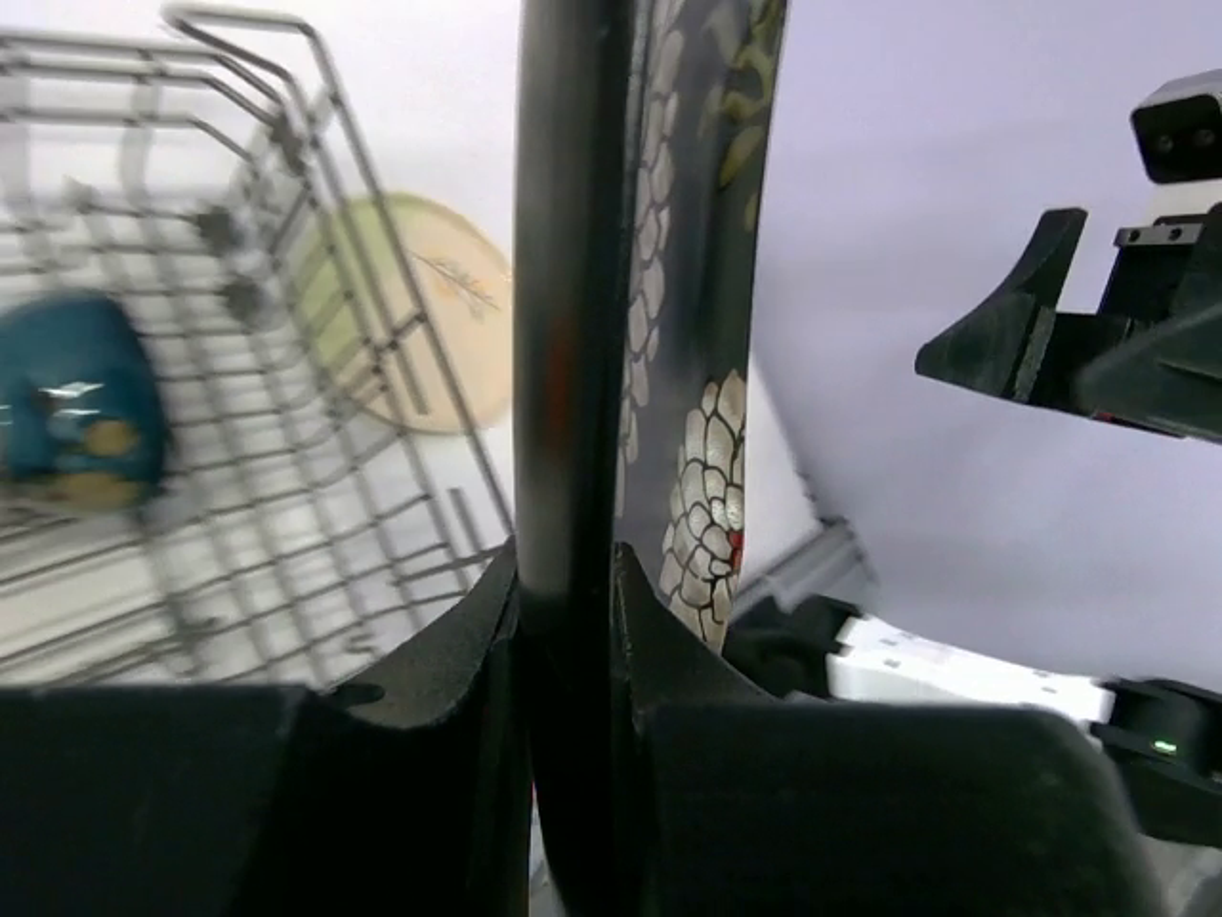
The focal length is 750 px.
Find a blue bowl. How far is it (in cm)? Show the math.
Location: (83, 415)
Opposite edges: (84, 291), (84, 512)
Span in the image = 512 - 291 = 221 px
Physical span ≈ 11.2 cm
Depth = focal length * physical span / span in the image = 750 * 11.2 / 221 = 38.0 cm
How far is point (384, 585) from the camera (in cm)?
56.4
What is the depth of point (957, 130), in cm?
72.5
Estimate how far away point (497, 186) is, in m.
0.725
